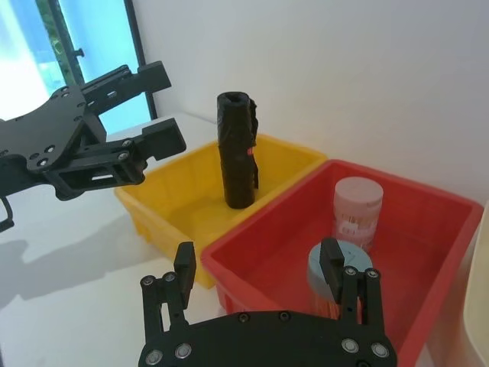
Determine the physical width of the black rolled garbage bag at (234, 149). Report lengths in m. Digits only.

0.046

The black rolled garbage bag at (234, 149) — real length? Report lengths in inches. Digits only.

6.6

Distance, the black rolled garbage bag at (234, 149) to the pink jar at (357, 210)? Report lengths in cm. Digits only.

16.9

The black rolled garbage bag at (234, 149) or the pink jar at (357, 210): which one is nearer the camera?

pink jar

